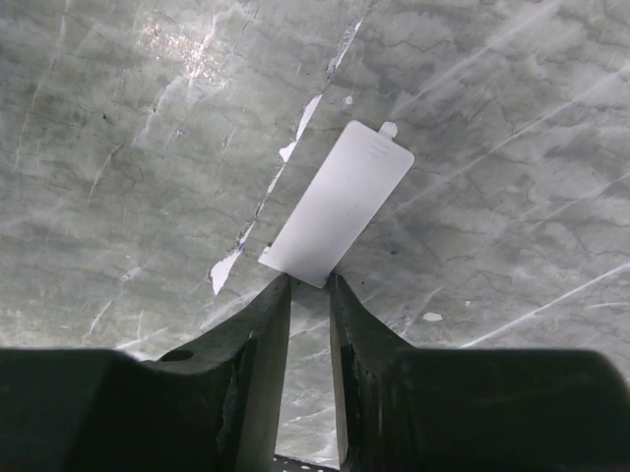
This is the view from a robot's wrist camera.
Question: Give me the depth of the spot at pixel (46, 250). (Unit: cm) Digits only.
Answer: 14.1

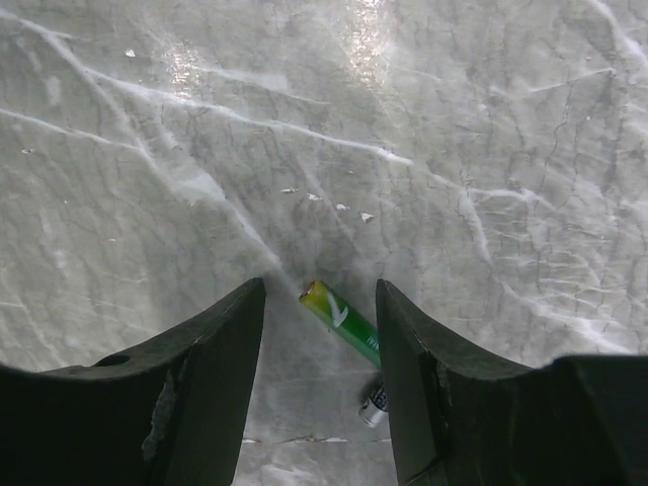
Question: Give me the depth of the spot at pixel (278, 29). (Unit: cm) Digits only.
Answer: 12.7

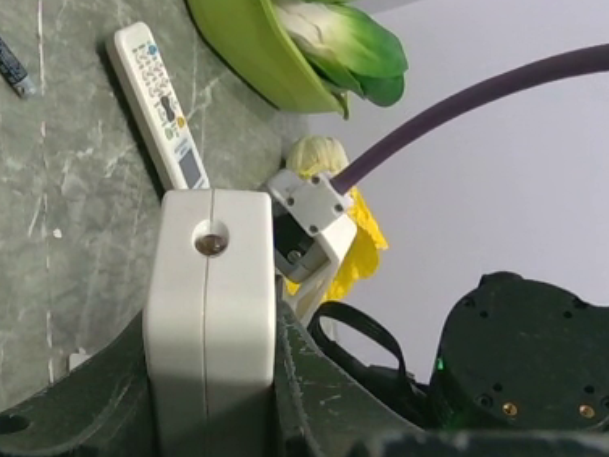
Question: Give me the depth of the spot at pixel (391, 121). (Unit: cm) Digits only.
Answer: 95.1

